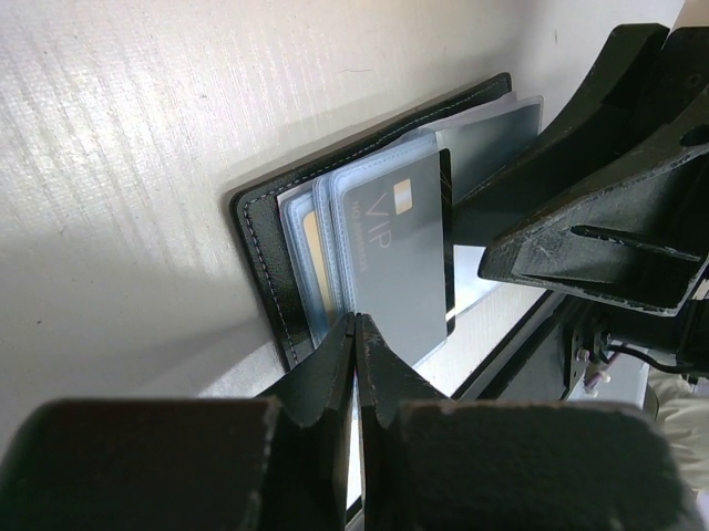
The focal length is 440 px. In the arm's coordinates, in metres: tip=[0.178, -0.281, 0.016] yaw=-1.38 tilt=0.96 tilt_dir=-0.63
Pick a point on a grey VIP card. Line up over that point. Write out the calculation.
Grey VIP card: at (394, 271)
Spot straight below the gripper: (334, 315)
Offset right in the image ≈ 0.017 m
Offset up in the image ≈ 0.015 m
Image right, in the arm's axes = (cos(yaw), sin(yaw)) = (cos(-1.38), sin(-1.38)) = (0.190, -0.982)
Image up, in the arm's axes = (-sin(yaw), cos(yaw)) = (0.982, 0.190)
Move = offset right × image right + offset up × image up = 0.017 × (0.190, -0.982) + 0.015 × (0.982, 0.190) = (0.018, -0.014) m
Target = tip + move = (0.178, -0.281) + (0.018, -0.014) = (0.196, -0.295) m
Distance to move = √(0.018² + (-0.014)²) = 0.023 m
Lined up already (within 0.02 m)? 0.023 ≥ 0.02, so no
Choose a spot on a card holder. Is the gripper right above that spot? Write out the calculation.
Card holder: at (255, 205)
Spot straight below the gripper: (334, 315)
Offset right in the image ≈ -0.032 m
Offset up in the image ≈ 0.043 m
Image right, in the arm's axes = (cos(yaw), sin(yaw)) = (cos(-1.38), sin(-1.38)) = (0.190, -0.982)
Image up, in the arm's axes = (-sin(yaw), cos(yaw)) = (0.982, 0.190)
Move = offset right × image right + offset up × image up = -0.032 × (0.190, -0.982) + 0.043 × (0.982, 0.190) = (0.036, 0.040) m
Target = tip + move = (0.178, -0.281) + (0.036, 0.040) = (0.214, -0.241) m
Distance to move = √(0.036² + 0.040²) = 0.054 m
Lined up (within 0.02 m)? 0.054 ≥ 0.02, so no
